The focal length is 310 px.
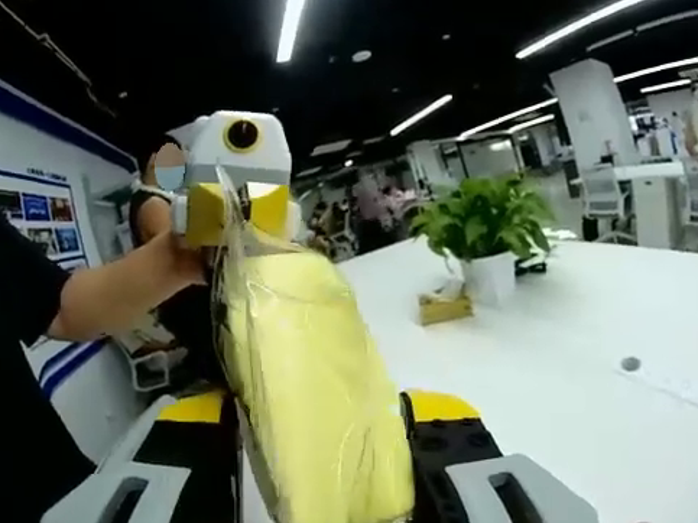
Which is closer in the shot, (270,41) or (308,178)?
(270,41)

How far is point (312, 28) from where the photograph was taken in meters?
2.21

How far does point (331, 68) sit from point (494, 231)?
3241mm

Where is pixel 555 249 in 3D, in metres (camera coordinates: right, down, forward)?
(0.744, -0.043, 0.913)

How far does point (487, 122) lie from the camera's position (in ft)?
14.22

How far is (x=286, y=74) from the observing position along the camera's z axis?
289.1 cm

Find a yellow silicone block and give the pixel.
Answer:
[314, 403]

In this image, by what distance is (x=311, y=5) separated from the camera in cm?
188.1

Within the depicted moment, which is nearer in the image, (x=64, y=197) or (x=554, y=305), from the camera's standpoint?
(x=554, y=305)

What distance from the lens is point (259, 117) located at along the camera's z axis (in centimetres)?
19.8

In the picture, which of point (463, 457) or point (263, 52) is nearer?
point (463, 457)

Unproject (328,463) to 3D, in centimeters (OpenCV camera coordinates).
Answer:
(-0.4, 5.2, 6.6)

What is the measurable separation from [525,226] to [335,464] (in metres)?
0.72

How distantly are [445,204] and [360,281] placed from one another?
68.6cm

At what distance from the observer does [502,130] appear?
4.26 metres

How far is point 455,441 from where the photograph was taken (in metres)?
0.07

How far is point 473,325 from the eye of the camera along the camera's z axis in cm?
64.7

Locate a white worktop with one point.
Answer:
(575, 411)

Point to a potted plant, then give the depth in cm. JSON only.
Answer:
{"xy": [486, 226], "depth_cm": 63.6}

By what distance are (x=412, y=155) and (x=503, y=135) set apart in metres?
1.64
